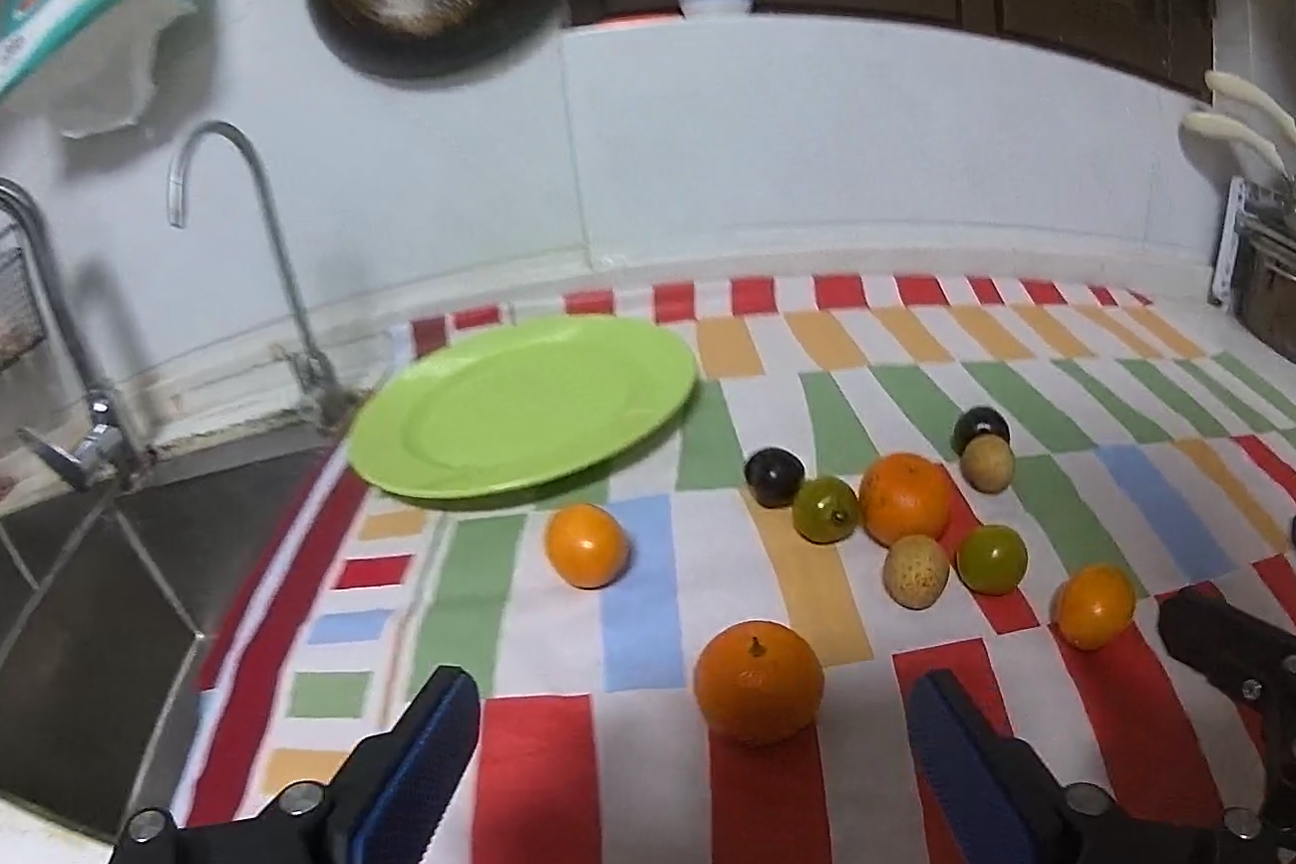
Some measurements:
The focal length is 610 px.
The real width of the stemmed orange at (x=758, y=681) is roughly 3.9 cm.
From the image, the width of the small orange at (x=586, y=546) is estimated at 3.7 cm.
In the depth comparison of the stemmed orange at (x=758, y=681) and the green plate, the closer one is the stemmed orange.
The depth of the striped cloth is 16.6 cm.
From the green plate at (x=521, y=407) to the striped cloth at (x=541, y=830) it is 26.7 cm.
